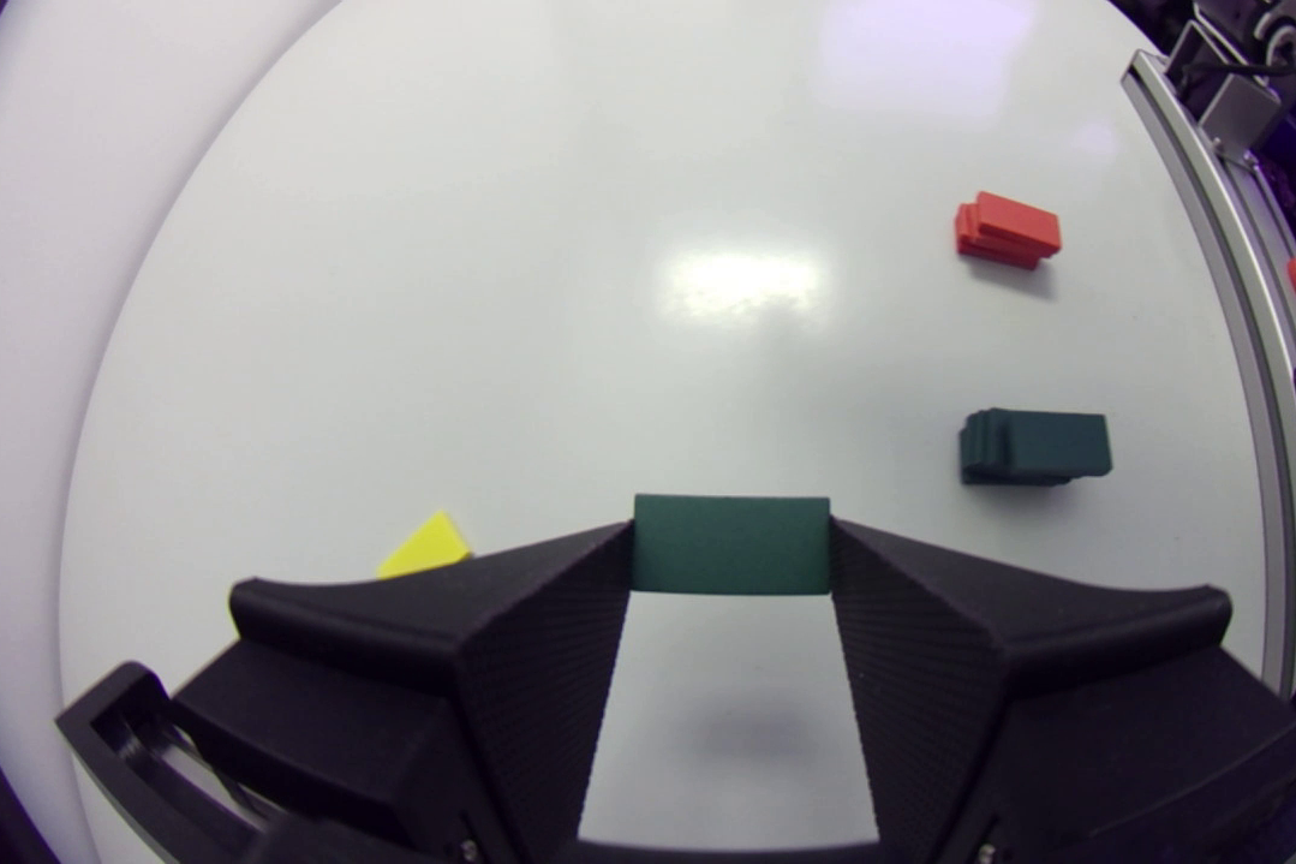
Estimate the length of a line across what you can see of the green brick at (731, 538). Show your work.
Actual span ≈ 2.8 cm
Edge pixels: (730, 595), (732, 497)
Span in pixels = √((732 - 730)² + (595 - 497)²) = 98 px
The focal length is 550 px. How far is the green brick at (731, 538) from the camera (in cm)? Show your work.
Depth = focal length × actual span / span in pixels = 550 × 2.8 / 98 = 15.7 cm
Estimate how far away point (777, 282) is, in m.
0.227
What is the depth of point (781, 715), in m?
0.164
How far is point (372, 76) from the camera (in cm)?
32.6
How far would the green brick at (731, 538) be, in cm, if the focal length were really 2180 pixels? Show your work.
Depth = focal length × actual span / span in pixels = 2180 × 2.8 / 98 = 62.3 cm
